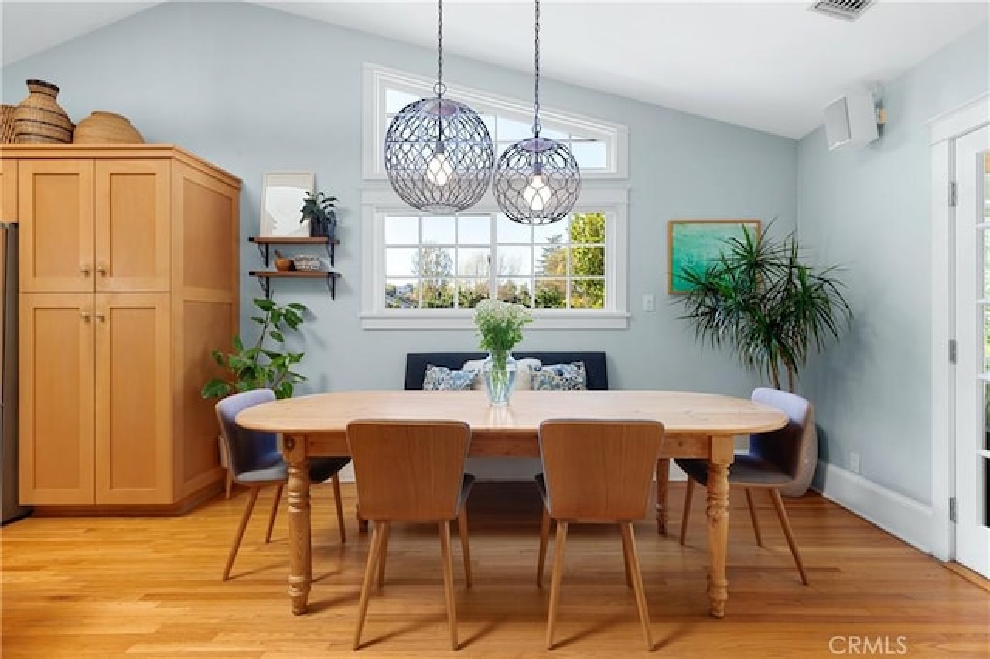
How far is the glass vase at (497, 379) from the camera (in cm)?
241.4
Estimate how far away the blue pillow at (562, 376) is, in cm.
364.8
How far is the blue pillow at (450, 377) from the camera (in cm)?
360.2
